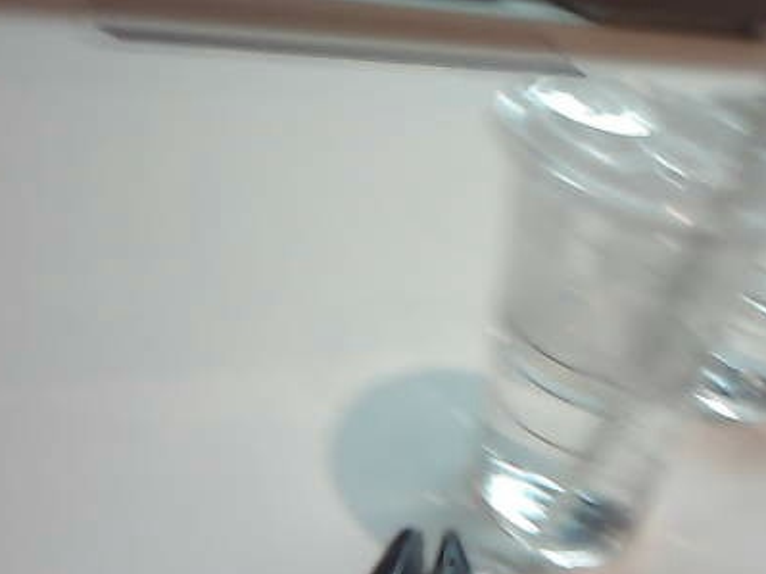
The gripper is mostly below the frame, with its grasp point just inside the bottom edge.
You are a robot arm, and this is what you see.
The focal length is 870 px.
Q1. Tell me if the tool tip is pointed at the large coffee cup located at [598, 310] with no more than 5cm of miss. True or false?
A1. false

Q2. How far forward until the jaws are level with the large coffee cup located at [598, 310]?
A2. 15.2cm from the fingertips.

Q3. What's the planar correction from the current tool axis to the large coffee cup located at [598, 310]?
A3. It's 3.3cm right and 7.3cm down in the gripper's frame.

